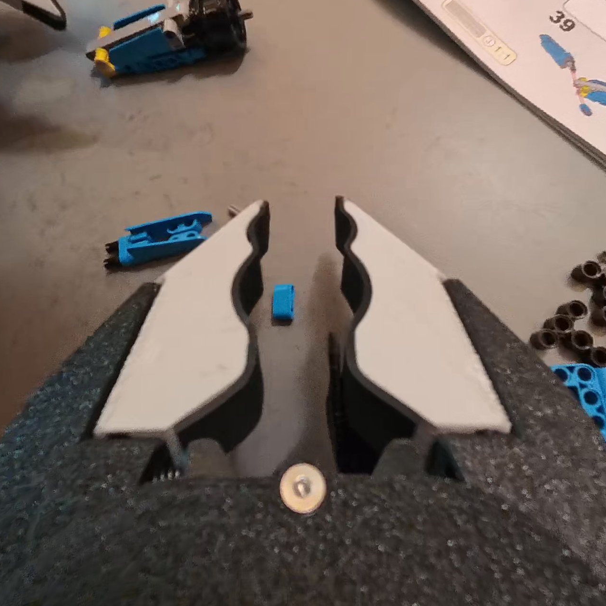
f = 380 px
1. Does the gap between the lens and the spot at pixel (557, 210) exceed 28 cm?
no
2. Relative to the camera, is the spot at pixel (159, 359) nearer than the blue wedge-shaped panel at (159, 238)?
yes
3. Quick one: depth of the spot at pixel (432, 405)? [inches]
It's 2.7 in away.
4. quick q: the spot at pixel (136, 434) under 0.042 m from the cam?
no
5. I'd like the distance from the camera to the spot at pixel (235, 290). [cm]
That's 9.2 cm.
